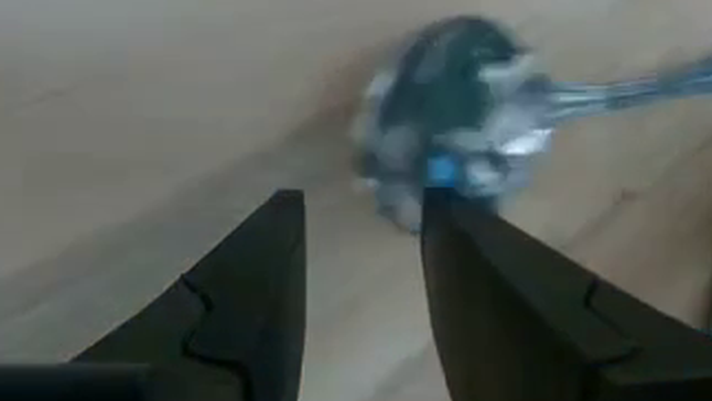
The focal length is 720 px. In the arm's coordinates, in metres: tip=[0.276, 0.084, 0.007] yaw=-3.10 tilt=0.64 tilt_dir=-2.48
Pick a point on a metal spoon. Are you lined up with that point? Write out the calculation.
Metal spoon: pixel (457, 113)
Where the gripper would land if lowered vertically: (374, 221)
Error right in the image ≈ 0.016 m
Error up in the image ≈ 0.016 m
Image right, in the arm's axes = (cos(yaw), sin(yaw)) = (cos(-3.10), sin(-3.10)) = (-0.999, -0.042)
Image up, in the arm's axes = (-sin(yaw), cos(yaw)) = (0.042, -0.999)
Move = error right × image right + error up × image up = 0.016 × (-0.999, -0.042) + 0.016 × (0.042, -0.999) = (-0.015, -0.017) m
Goal = tip + move = (0.276, 0.084) + (-0.015, -0.017) = (0.261, 0.067) m
Distance to move = √((-0.015)² + (-0.017)²) = 0.023 m
Lined up (within 0.02 m)? 0.023 ≥ 0.02, so no
